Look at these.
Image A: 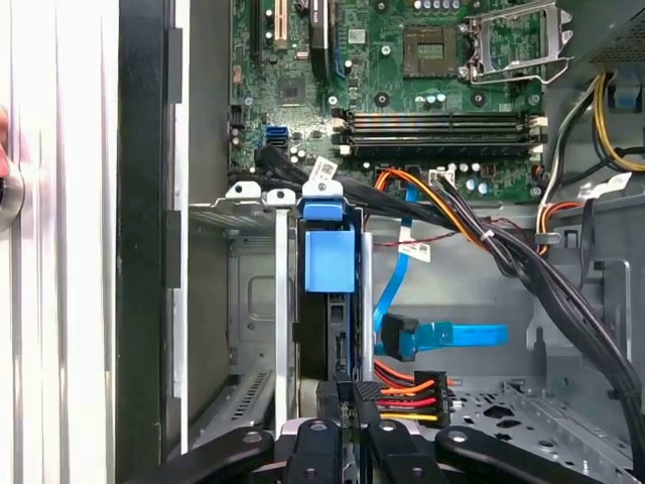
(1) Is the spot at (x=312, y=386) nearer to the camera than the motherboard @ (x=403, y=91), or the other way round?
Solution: spot at (x=312, y=386)
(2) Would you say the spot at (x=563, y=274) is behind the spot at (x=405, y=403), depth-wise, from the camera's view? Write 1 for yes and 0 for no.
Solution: 1
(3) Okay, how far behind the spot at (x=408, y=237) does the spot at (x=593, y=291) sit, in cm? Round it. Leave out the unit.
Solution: 4
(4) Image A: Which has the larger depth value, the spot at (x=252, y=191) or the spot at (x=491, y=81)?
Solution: spot at (x=491, y=81)
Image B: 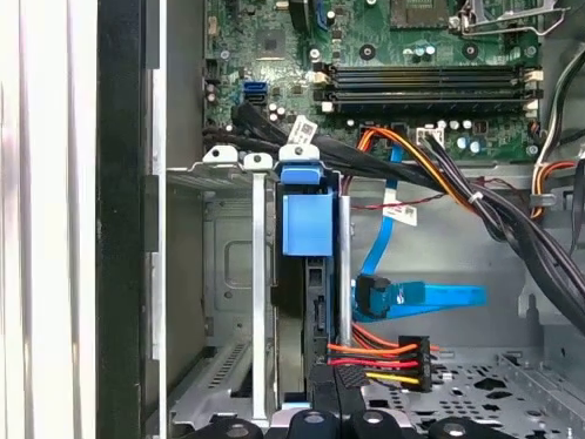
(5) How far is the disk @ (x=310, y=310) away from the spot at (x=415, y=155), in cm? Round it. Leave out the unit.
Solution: 14
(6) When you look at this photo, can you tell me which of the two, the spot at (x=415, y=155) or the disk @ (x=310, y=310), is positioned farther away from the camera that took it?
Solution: spot at (x=415, y=155)
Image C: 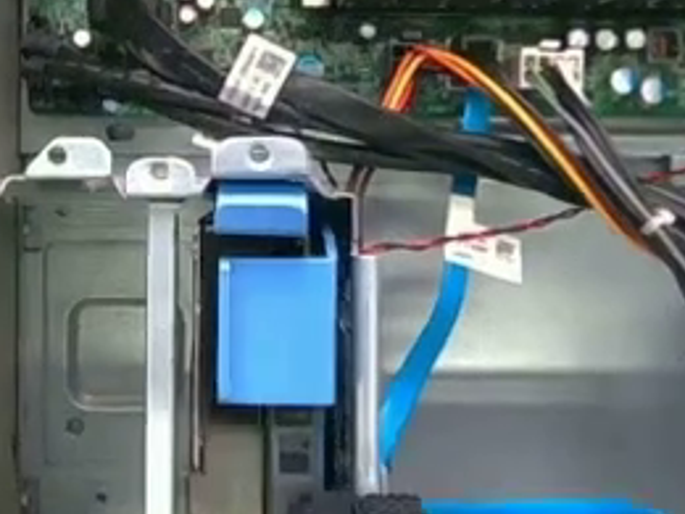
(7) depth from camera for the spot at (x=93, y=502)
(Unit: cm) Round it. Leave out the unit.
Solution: 35
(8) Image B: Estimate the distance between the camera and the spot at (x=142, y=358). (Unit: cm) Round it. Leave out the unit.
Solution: 19
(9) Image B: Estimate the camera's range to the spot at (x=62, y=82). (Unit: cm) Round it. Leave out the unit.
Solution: 38
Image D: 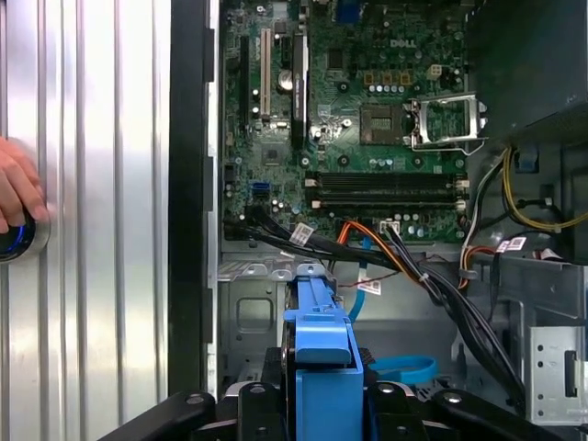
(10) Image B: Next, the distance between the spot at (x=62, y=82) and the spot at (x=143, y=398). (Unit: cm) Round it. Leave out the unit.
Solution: 29
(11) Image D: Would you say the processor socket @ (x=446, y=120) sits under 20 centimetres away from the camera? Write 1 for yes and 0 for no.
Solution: 0
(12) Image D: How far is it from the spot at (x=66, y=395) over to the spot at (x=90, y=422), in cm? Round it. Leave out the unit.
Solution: 4
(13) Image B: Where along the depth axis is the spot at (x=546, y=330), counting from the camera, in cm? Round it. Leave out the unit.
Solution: 33
